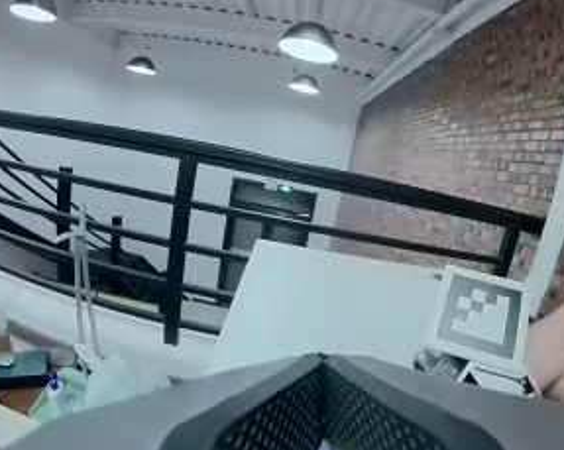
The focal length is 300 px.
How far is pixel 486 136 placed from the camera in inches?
63.60

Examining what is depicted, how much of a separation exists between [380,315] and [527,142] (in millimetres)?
1475

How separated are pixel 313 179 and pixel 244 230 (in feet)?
19.563

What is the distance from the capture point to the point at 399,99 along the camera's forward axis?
3.514 meters

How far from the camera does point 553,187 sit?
1.033 m

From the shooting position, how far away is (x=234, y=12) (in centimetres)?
400.1

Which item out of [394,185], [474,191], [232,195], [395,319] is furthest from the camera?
[232,195]

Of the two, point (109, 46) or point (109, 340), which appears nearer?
point (109, 340)

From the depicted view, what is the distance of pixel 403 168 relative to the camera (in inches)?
119.60

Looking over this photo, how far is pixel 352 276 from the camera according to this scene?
658 millimetres

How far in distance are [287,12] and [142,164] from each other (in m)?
3.949

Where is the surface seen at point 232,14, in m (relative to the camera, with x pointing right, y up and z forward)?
(-0.844, 3.240, 4.041)

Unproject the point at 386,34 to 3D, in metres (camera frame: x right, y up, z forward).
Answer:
(1.415, 2.721, 3.585)

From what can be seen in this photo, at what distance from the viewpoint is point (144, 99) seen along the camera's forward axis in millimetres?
5711

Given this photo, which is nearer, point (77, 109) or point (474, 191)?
point (474, 191)

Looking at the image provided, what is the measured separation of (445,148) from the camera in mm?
2153

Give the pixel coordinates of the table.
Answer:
[307,295]

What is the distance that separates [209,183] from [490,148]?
559.5 centimetres
